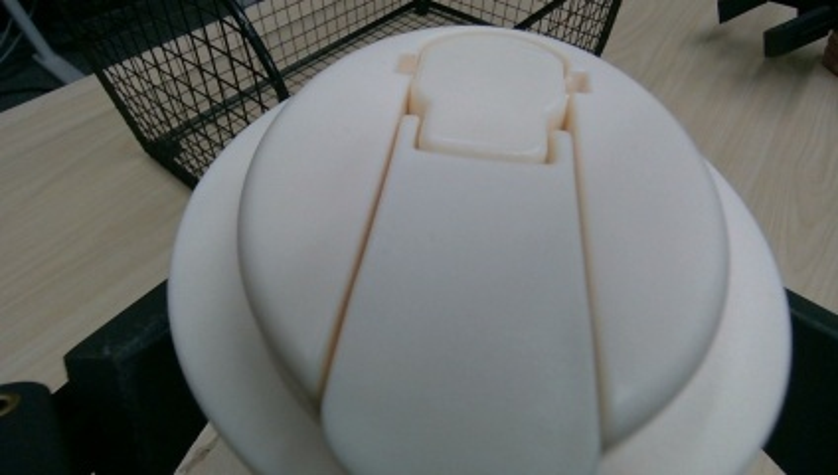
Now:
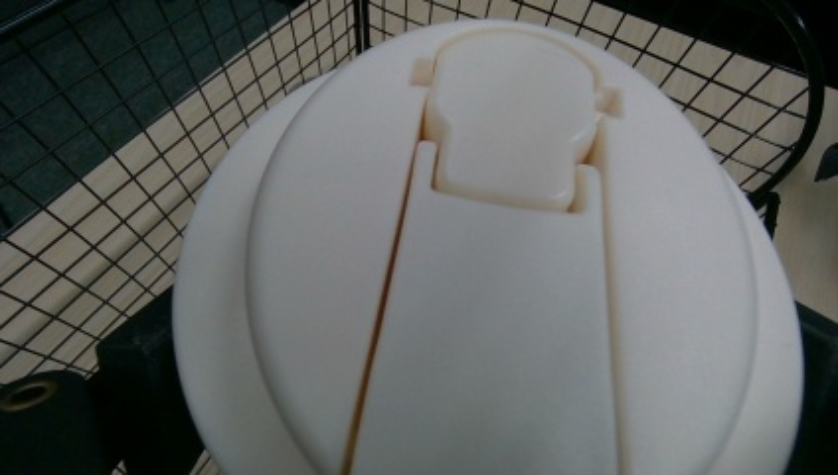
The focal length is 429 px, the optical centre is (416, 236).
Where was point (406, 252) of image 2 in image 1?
moved
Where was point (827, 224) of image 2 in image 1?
[733, 59]
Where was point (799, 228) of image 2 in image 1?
[712, 59]
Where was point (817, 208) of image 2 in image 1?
[729, 52]
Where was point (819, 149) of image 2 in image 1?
[742, 28]
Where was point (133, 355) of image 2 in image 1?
on the gripper
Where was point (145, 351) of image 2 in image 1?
on the gripper
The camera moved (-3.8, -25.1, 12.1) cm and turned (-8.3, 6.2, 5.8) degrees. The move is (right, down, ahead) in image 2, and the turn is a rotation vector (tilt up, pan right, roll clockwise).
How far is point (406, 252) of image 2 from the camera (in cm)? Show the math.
In image 1: it moved, so can't triangulate
Depth by eye ≈ 5.8 cm
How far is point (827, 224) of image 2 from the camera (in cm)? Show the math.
In image 1: (733, 59)
Lens distortion: small
Corrected for the turn = (733, 59) rotated by (8.3, -6.2, -5.8) degrees = (665, -33)
Parallax in y = -33 − 224 = -257 px
Pixels from centre = -33 − 236 = -269 px
Depth = (focal length × move down − pixels from centre × move ahead) ÷ parallax = (429 × (-25.1) − (-269) × 12.1) ÷ (-257) = (-10767.9 − (-3254.9)) ÷ (-257) = -7513 ÷ (-257) = 29.2 cm
